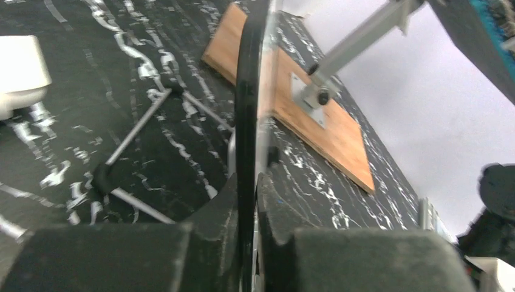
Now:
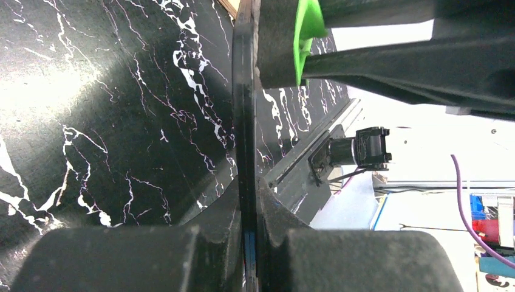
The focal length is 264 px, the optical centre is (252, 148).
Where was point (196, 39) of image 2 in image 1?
[337, 203]
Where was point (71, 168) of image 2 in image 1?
out of view
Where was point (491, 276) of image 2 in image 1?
out of view
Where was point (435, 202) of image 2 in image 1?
out of view
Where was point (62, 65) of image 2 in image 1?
hidden
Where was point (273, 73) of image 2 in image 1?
moved
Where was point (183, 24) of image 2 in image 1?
[328, 194]
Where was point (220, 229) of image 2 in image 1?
on the gripper
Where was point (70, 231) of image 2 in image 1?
on the gripper
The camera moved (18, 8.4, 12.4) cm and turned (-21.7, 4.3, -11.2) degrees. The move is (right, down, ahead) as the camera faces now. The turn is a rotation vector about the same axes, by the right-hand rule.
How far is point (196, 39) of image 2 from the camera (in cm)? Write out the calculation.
In image 1: (337, 203)
Lens distortion: small
With the camera's turn undone = (337, 203) rotated by (21.7, -4.3, 11.2) degrees = (312, 115)
Shift in x = 312 − 196 = 116 px
Pixels from centre = 312 − 252 = 60 px
Depth = (focal length × move right − pixels from centre × move ahead) / shift = (264 × 18 − 60 × 12.4) / 116 = (4752 − 744) / 116 = 4008 / 116 = 34.6 cm
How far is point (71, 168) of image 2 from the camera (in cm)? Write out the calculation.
In image 1: out of view, so can't triangulate
Depth ≈ 22.2 cm
